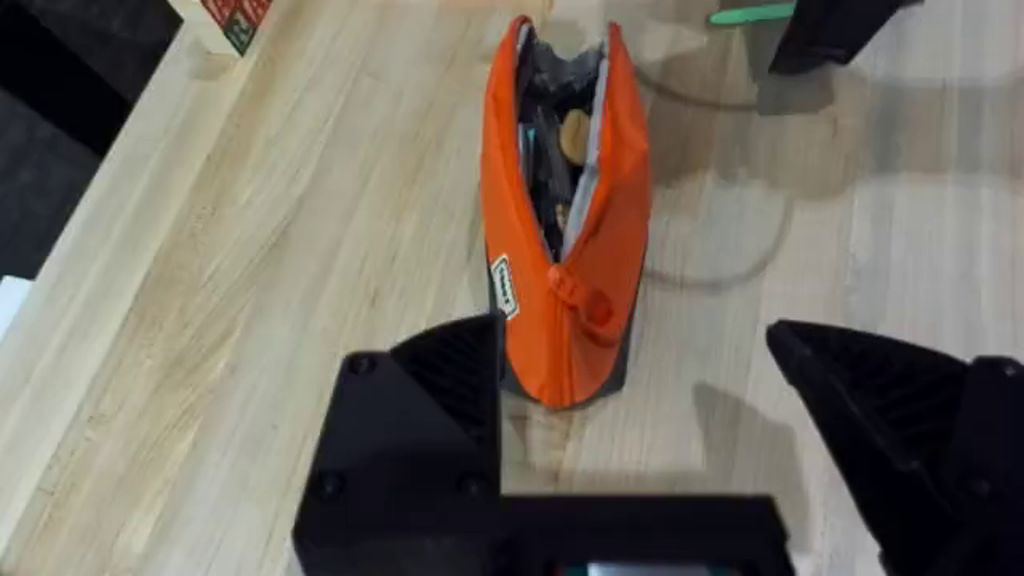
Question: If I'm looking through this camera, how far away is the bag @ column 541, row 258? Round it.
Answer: About 28 centimetres.

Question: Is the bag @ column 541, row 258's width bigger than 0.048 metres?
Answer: Yes

